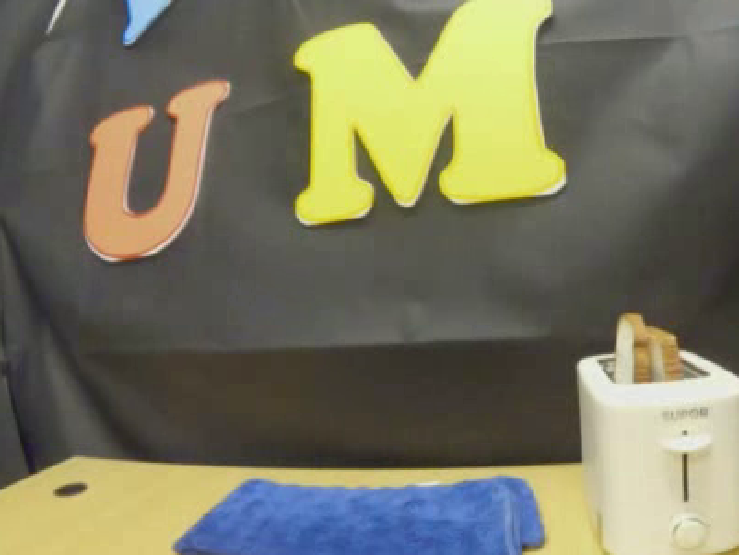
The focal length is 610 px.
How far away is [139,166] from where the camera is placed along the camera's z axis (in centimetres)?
97.3

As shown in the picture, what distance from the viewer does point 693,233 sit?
22.61 inches

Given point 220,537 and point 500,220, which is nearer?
point 220,537

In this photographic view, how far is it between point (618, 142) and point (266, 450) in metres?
0.660

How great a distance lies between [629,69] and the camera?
1.999ft

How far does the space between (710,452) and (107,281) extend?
93.6 cm

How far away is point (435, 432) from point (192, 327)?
0.405 metres

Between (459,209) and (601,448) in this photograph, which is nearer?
(601,448)

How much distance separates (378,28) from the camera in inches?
30.79

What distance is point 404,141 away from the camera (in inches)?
29.55

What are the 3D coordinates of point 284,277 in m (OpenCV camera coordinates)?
(-0.115, -0.004, 0.820)

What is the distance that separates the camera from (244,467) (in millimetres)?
874

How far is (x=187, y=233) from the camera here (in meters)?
0.906

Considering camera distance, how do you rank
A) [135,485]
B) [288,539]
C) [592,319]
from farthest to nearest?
[135,485]
[592,319]
[288,539]

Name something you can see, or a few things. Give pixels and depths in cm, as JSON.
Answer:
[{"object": "white toaster", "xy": [666, 460], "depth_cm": 37.5}, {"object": "folded blue towel", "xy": [360, 526], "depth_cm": 56.2}]

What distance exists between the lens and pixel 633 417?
1.272 ft

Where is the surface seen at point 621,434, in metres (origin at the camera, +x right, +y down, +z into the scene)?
(0.179, 0.125, 0.394)

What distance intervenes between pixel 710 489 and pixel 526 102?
0.517 meters
